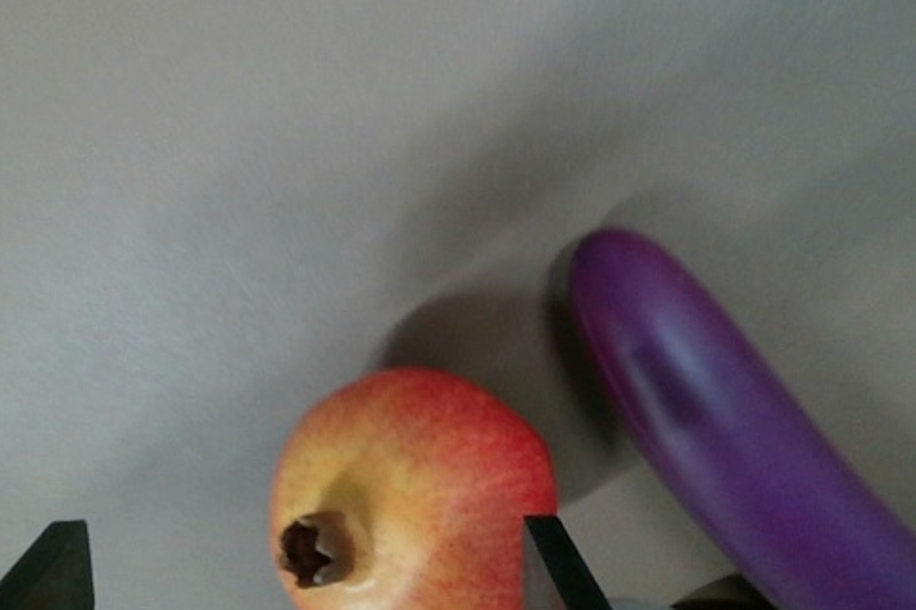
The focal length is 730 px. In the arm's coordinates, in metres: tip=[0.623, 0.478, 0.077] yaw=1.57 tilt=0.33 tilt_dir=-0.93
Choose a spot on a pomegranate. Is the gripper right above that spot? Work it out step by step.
Pomegranate: at (412, 514)
Where the gripper would land: (318, 511)
Error right in the image ≈ 0.022 m
Error up in the image ≈ 0.001 m
Image right, in the arm's axes = (cos(yaw), sin(yaw)) = (cos(1.57), sin(1.57)) = (0.001, 1.000)
Image up, in the arm's axes = (-sin(yaw), cos(yaw)) = (-1.000, 0.001)
Move = error right * image right + error up * image up = 0.022 * (0.001, 1.000) + 0.001 * (-1.000, 0.001) = (-0.001, 0.022) m
New position = tip + move = (0.623, 0.478) + (-0.001, 0.022) = (0.622, 0.500) m
Length of the move = sqrt((-0.001)^2 + 0.022^2) = 0.022 m
Lined up (within 0.02 m)? 0.022 >= 0.02, so no
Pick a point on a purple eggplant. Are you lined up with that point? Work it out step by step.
Purple eggplant: at (737, 427)
Where the gripper would land: (318, 511)
Error right in the image ≈ 0.094 m
Error up in the image ≈ 0.018 m
Image right, in the arm's axes = (cos(yaw), sin(yaw)) = (cos(1.57), sin(1.57)) = (0.001, 1.000)
Image up, in the arm's axes = (-sin(yaw), cos(yaw)) = (-1.000, 0.001)
Move = error right * image right + error up * image up = 0.094 * (0.001, 1.000) + 0.018 * (-1.000, 0.001) = (-0.018, 0.094) m
New position = tip + move = (0.623, 0.478) + (-0.018, 0.094) = (0.605, 0.572) m
Length of the move = sqrt((-0.018)^2 + 0.094^2) = 0.096 m
Lined up (within 0.02 m)? 0.096 >= 0.02, so no
